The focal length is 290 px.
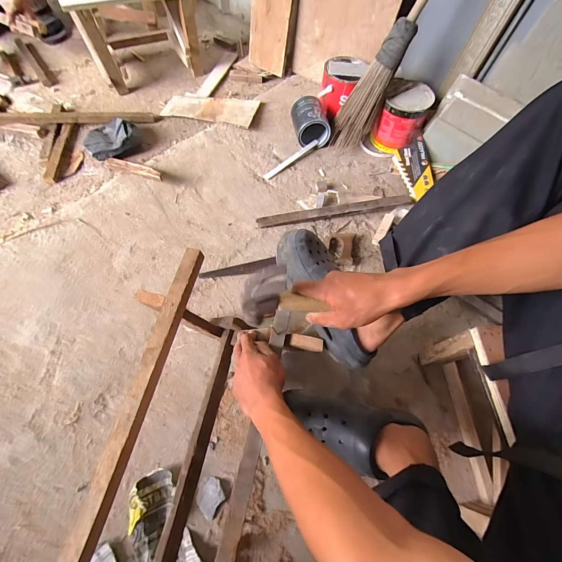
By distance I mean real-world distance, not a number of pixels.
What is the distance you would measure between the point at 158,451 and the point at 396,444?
0.455m

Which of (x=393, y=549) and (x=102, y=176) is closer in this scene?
(x=393, y=549)

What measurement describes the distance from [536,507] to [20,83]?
175.6 cm

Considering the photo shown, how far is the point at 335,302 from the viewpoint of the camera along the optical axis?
1.207 feet

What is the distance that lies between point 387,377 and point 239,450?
35.9 cm

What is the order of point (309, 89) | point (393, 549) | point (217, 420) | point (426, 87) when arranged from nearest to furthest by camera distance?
point (393, 549) → point (217, 420) → point (426, 87) → point (309, 89)

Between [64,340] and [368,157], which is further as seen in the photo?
[368,157]

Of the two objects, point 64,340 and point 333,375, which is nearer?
point 333,375

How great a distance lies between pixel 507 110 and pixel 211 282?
95.6 cm

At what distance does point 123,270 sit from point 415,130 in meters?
0.975

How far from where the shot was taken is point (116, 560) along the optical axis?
50.9cm

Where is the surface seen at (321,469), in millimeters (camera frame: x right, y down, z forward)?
(35, 165, 259)

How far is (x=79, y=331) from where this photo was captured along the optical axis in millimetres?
683

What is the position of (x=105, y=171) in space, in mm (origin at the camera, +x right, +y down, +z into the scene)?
(-565, -352, 947)

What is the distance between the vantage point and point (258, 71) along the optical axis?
1216 millimetres

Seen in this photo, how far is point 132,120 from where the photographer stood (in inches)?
40.17

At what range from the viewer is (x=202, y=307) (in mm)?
728

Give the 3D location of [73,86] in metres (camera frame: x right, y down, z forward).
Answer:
(-0.792, -0.742, 1.124)

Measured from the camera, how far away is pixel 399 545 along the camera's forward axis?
18.8cm

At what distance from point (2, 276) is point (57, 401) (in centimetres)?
36.4

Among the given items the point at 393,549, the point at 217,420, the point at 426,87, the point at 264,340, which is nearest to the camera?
the point at 393,549

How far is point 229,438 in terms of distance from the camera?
60.7 centimetres

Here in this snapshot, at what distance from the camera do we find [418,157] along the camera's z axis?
3.011 feet
